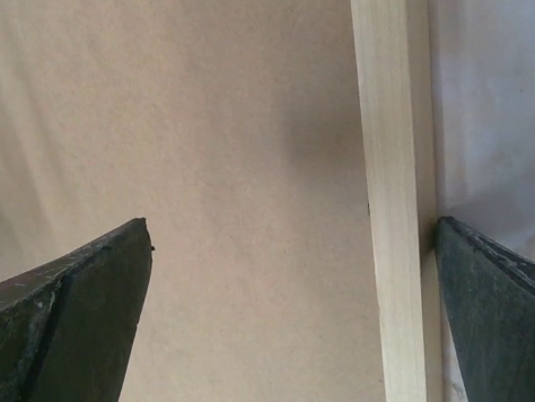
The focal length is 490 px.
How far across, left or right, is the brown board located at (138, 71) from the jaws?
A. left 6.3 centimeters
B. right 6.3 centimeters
A. left 6.3 centimeters
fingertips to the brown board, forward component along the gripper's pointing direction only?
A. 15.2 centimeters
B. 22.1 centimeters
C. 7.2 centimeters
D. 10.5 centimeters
C. 7.2 centimeters
